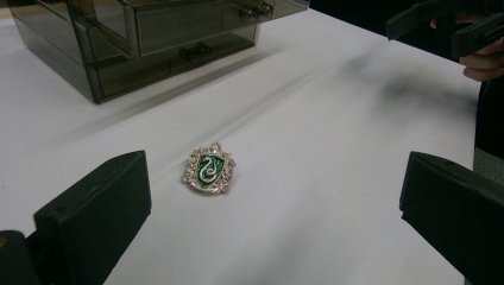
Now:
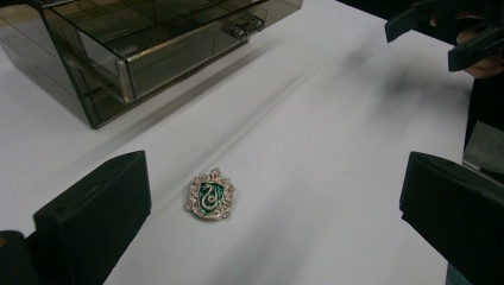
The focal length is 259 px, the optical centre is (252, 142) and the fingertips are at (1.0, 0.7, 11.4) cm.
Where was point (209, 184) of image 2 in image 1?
[209, 157]
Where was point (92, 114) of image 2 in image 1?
[96, 88]
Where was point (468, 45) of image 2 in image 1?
[472, 28]
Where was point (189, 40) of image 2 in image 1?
[197, 7]
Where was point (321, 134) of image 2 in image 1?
[324, 127]
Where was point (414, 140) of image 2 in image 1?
[415, 141]
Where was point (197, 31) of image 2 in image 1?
[206, 3]
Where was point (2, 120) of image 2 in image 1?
[6, 90]
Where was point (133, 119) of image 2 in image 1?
[137, 99]
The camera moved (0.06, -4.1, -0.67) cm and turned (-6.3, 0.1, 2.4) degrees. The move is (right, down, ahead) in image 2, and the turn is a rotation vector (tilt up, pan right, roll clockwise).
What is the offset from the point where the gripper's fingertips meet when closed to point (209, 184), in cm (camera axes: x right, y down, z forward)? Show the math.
In image 1: (209, 157)
Lens distortion: small
Without the rotation = (209, 157) rotated by (6.3, -0.1, -2.4) degrees = (209, 130)
Shift in y = 130 - 184 = -54 px
Pixels from centre = 130 - 142 = -12 px
Depth = (focal length * move down - pixels from centre * move ahead) / shift = (259 * (-4.1) - (-12) * (-0.67)) / (-54) = (-1061.9 - 8.04) / (-54) = -1069.94 / (-54) = 19.8 cm
Right of the camera = (x - centre x) * depth / focal length = (209 - 252) * 19.8 / 259 = -3.3 cm
Down from the camera = (y - centre y) * depth / focal length = (184 - 142) * 19.8 / 259 = 3.2 cm
Offset = (right, down, depth) - fingertips = (-3.3, 3.2, 19.8) - (1.0, 0.7, 11.4) = (-4.3, 2.5, 8.4) cm
Would the fingertips close on that exact spot? no
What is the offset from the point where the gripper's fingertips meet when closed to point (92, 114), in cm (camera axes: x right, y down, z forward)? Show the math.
In image 1: (96, 88)
Lens distortion: small
Without the rotation = (96, 88) rotated by (6.3, -0.1, -2.4) degrees = (88, 64)
Shift in y = 64 - 114 = -50 px
Pixels from centre = 64 - 142 = -78 px
Depth = (focal length * move down - pixels from centre * move ahead) / shift = (259 * (-4.1) - (-78) * (-0.67)) / (-50) = (-1061.9 - 52.26) / (-50) = -1114.16 / (-50) = 22.3 cm
Right of the camera ≈ -14.0 cm
Down from the camera ≈ -2.4 cm
Offset = (right, down, depth) - fingertips = (-14.0, -2.4, 22.3) - (1.0, 0.7, 11.4) = (-15.0, -3.1, 10.9) cm
Would the fingertips close on that exact spot? no
